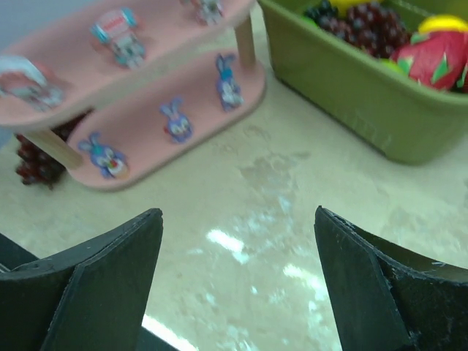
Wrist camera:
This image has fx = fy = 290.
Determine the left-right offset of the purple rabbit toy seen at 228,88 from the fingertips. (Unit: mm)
Just about 17 millimetres left.
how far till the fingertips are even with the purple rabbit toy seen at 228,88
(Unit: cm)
It's 32.8 centimetres.
